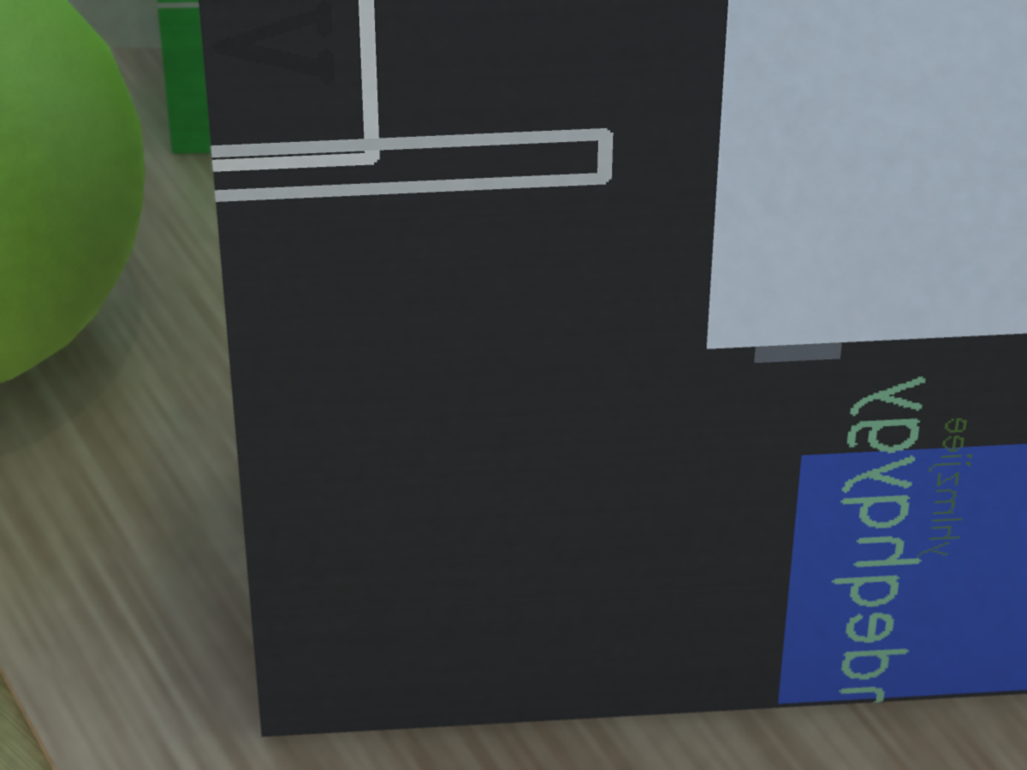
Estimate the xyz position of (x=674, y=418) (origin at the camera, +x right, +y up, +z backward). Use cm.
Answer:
(2.3, -0.5, -39.8)

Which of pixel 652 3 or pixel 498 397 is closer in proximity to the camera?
pixel 652 3

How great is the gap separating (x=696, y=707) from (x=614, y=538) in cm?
4.0

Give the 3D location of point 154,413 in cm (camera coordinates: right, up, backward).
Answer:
(-6.2, -0.5, -49.2)

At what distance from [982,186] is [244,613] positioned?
147 mm

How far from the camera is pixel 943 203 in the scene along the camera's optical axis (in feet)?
1.23

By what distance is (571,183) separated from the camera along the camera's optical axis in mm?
369

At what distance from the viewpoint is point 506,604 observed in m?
0.42

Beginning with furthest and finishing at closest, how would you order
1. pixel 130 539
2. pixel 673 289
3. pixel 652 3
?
pixel 130 539 → pixel 673 289 → pixel 652 3

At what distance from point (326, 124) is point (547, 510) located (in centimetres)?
7.6

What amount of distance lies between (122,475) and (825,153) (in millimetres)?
161

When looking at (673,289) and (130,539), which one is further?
(130,539)

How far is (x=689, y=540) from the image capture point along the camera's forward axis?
1.359 ft

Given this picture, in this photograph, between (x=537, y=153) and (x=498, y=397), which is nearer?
(x=537, y=153)

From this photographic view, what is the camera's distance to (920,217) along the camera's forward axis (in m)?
0.38

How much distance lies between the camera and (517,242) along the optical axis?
14.75 inches

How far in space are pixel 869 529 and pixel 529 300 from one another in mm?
69

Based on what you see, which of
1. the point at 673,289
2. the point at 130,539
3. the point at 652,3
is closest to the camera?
the point at 652,3

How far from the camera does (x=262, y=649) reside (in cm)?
42.3

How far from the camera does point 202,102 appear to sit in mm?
539

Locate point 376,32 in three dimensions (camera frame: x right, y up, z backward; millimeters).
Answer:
(-17, 44, -351)

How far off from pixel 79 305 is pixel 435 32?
140 mm

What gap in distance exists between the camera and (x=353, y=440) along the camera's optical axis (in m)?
0.40
